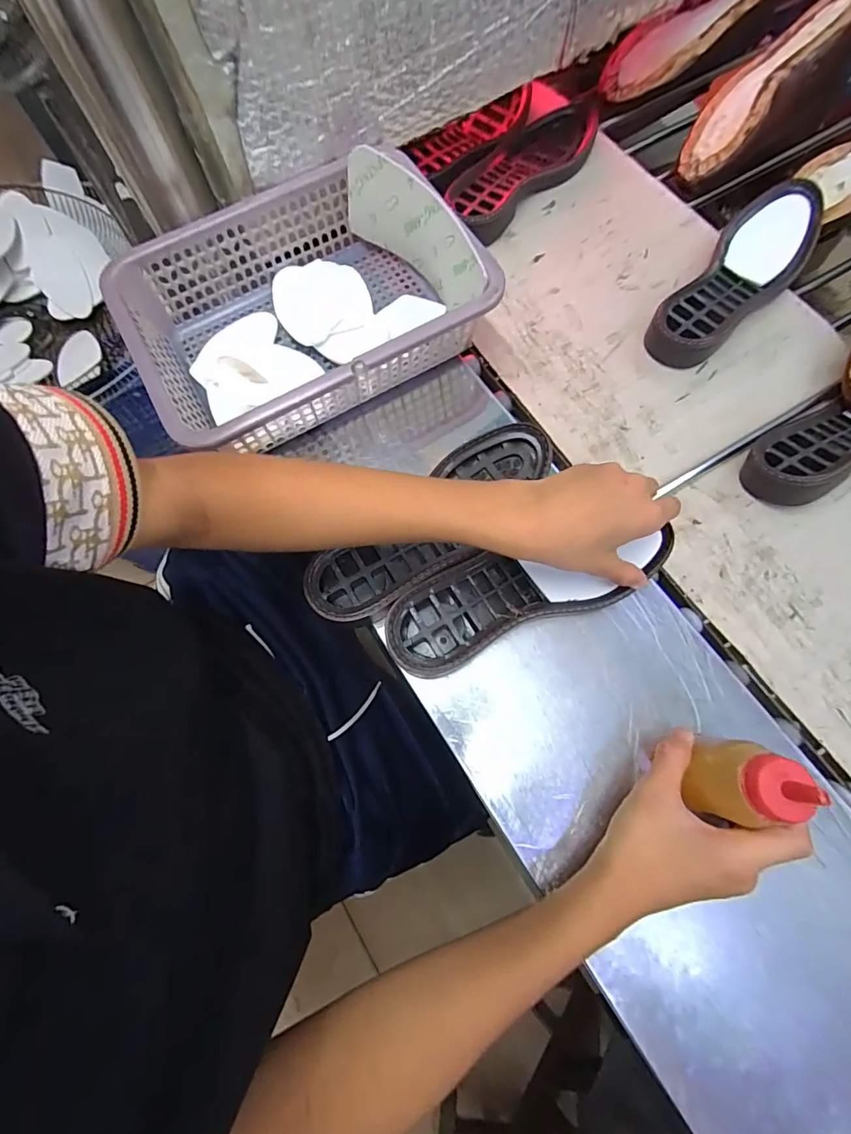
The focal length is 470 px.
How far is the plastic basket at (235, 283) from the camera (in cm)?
46.7
